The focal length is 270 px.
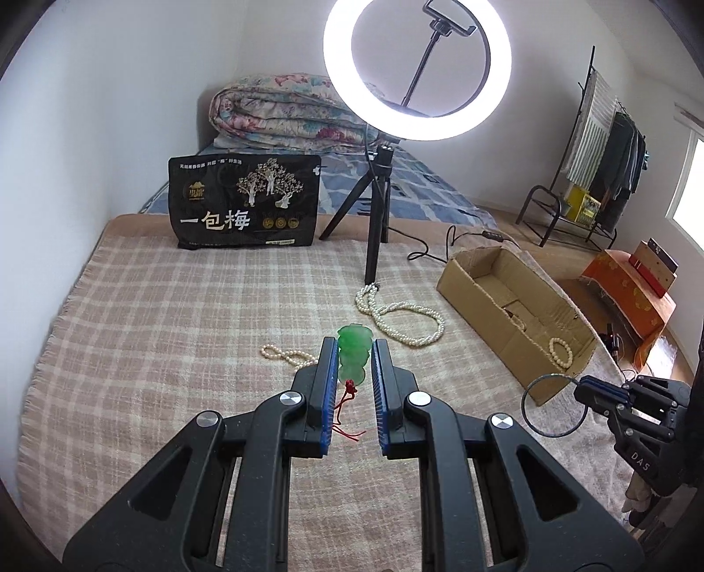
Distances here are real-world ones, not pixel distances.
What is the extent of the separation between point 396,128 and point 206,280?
1.068ft

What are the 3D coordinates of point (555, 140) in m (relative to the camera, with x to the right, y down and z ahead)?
(1.704, -1.157, 1.587)

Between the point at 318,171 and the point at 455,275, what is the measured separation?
0.25m

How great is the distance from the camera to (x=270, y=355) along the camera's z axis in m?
0.27

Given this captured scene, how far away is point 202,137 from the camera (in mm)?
875

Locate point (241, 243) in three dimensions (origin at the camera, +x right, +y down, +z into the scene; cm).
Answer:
(-17.5, -5.3, 39.7)

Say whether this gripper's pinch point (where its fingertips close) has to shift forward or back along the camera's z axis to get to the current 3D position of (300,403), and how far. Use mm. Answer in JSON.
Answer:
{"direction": "back", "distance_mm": 55}

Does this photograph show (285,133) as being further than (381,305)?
Yes

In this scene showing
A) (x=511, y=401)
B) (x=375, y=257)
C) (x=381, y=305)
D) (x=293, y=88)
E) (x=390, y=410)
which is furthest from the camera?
(x=293, y=88)

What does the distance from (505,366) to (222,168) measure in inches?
18.95

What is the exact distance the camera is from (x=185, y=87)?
56.8cm

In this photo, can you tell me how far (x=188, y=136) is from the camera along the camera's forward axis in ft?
2.36

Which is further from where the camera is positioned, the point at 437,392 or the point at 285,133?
the point at 285,133

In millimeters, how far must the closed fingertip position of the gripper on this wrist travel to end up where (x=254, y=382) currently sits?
163

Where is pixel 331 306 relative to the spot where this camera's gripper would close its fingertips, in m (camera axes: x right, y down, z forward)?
(-0.028, 0.001, 0.217)

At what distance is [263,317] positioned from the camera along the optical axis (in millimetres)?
308

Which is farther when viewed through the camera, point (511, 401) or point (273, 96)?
point (273, 96)

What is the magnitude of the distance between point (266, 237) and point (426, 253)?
0.28m

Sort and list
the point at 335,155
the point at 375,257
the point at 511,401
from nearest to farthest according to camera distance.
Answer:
the point at 511,401
the point at 375,257
the point at 335,155

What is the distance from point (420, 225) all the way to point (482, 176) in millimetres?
1564

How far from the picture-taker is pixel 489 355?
0.33m

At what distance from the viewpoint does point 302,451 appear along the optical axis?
65 millimetres

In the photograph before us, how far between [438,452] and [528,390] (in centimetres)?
32.1

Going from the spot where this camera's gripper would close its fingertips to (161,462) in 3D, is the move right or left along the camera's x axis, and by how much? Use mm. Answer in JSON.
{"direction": "left", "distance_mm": 49}

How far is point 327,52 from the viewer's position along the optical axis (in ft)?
0.74

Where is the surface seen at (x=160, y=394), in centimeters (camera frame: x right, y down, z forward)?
(-18.8, 11.3, 19.7)

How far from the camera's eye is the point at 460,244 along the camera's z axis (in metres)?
0.56
